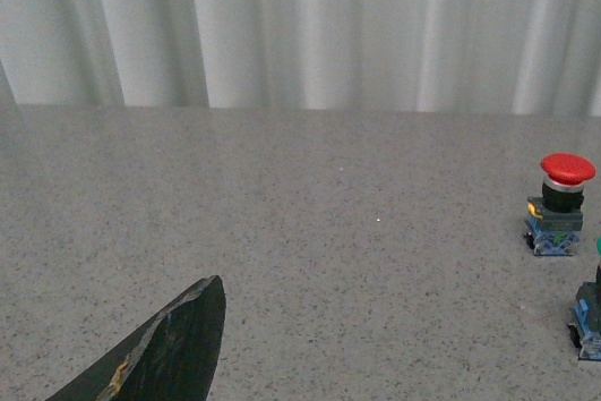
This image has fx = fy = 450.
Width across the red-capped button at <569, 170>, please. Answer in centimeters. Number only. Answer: 3.6
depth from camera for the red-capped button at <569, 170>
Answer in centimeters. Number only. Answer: 33.0
